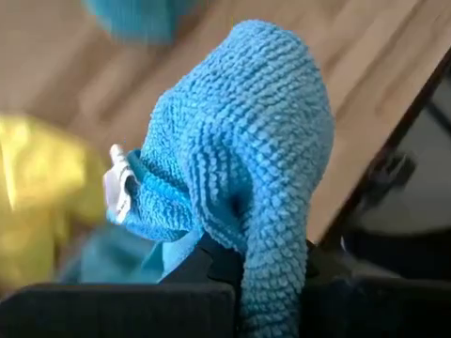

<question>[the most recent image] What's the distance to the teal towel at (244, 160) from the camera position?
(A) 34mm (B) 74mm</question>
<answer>(B)</answer>
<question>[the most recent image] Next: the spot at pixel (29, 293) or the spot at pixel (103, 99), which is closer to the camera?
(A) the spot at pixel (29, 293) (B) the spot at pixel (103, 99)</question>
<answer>(A)</answer>
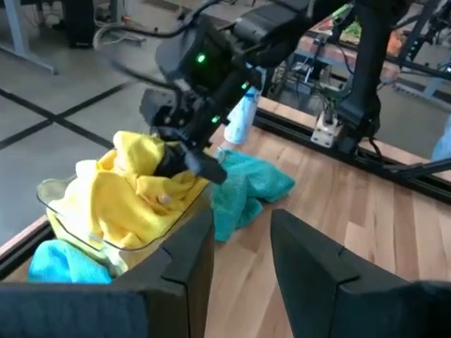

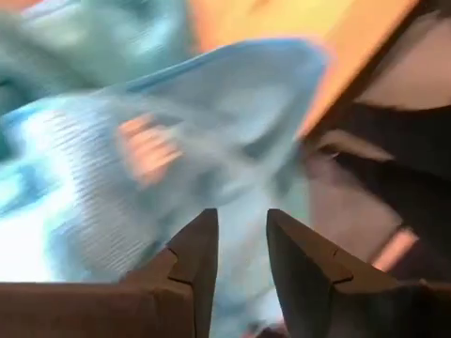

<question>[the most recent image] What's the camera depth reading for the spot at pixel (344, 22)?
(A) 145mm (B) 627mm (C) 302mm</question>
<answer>(C)</answer>
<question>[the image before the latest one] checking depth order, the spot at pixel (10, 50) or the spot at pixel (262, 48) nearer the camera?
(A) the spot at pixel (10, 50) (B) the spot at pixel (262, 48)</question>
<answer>(B)</answer>
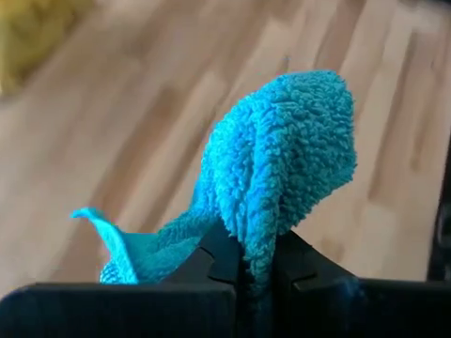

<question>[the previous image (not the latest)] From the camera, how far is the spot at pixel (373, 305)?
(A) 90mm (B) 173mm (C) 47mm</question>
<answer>(C)</answer>
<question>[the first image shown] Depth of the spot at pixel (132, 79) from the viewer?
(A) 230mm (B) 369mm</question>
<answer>(B)</answer>
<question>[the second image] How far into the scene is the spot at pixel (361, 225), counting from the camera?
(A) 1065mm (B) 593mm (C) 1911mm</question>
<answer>(B)</answer>
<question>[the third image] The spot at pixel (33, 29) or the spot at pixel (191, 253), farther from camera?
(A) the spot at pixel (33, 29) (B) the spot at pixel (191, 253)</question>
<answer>(A)</answer>
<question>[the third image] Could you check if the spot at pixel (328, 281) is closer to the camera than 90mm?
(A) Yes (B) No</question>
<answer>(A)</answer>
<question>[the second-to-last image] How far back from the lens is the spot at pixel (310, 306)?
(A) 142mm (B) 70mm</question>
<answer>(B)</answer>
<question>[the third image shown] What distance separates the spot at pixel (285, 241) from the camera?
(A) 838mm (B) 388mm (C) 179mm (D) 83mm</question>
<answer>(D)</answer>
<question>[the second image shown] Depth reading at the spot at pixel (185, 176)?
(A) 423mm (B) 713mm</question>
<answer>(A)</answer>
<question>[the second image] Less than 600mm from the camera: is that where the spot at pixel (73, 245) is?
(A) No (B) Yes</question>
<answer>(B)</answer>
